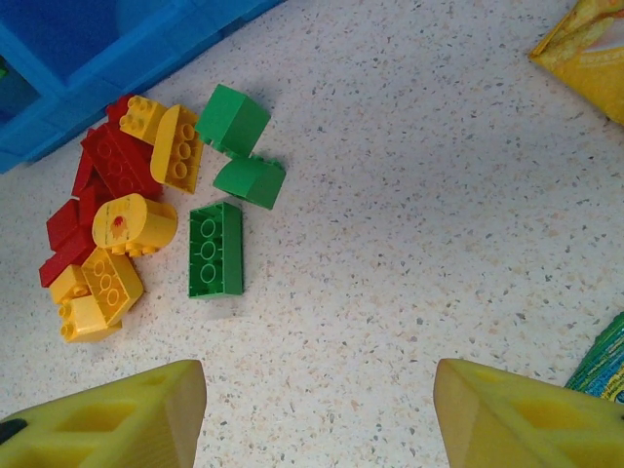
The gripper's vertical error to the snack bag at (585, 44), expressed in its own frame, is 8 centimeters up.
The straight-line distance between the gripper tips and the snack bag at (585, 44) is 20 centimeters.
